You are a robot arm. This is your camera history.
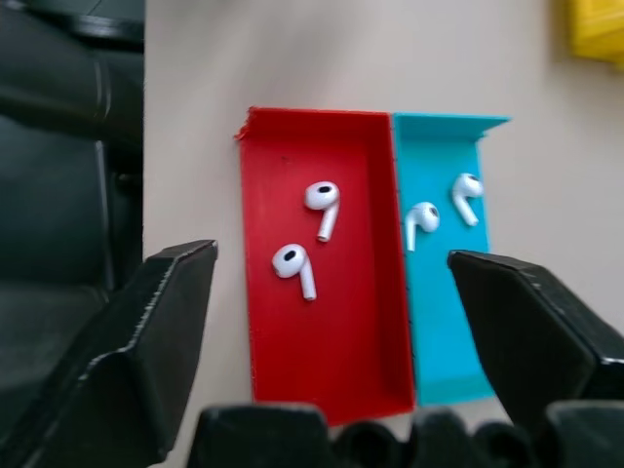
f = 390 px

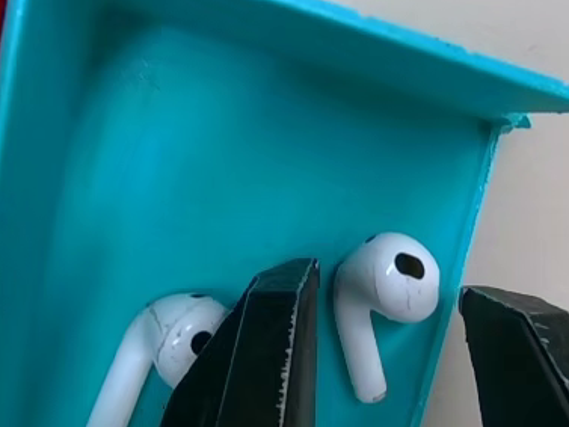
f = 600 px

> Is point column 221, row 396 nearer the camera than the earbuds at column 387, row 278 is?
yes
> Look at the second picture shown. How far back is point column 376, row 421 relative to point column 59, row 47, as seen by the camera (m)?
0.023
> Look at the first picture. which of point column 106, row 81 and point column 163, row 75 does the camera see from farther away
point column 106, row 81
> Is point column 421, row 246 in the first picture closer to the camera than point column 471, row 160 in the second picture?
no
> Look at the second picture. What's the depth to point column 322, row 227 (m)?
0.106
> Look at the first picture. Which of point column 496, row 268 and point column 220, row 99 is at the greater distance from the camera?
point column 220, row 99
